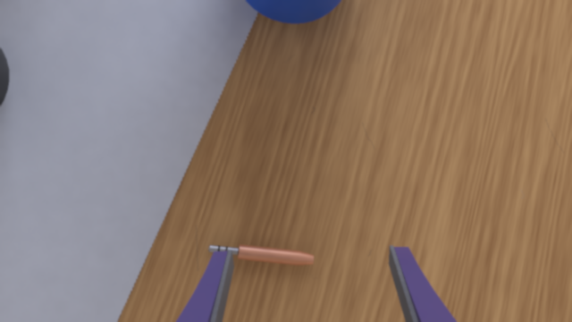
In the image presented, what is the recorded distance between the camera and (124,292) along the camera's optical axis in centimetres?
19.9

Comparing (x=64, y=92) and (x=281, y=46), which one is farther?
(x=281, y=46)

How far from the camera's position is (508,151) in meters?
0.238

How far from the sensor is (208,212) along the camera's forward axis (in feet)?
0.695

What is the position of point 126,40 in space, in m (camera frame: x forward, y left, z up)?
(0.219, 0.079, 0.059)

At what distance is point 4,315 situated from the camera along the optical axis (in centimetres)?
19.1

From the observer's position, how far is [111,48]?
0.714ft

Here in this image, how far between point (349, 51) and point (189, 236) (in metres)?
0.126

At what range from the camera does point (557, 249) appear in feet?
0.761

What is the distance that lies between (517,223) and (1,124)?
0.258m

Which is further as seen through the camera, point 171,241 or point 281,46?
point 281,46

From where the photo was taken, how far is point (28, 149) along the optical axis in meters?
0.204

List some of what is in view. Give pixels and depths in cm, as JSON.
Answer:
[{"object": "plug", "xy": [267, 254], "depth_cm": 20.5}]

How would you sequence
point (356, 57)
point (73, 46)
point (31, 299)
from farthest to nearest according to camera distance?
point (356, 57)
point (73, 46)
point (31, 299)

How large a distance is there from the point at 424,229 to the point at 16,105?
0.206 meters

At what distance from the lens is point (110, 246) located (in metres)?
0.202

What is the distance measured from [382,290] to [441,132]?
0.287 feet

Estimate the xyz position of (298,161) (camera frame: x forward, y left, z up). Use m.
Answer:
(0.222, -0.006, 0.000)
